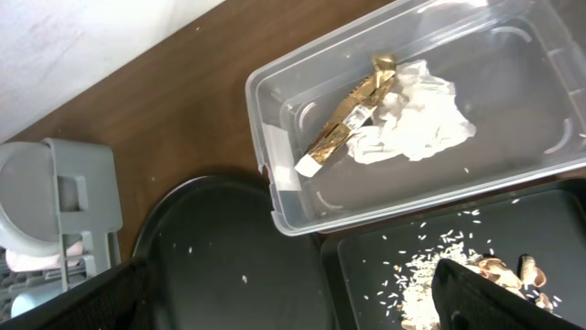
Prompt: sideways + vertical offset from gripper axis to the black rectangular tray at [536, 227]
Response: Right 24.6 cm; down 11.0 cm.

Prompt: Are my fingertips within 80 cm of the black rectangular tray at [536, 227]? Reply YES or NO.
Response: YES.

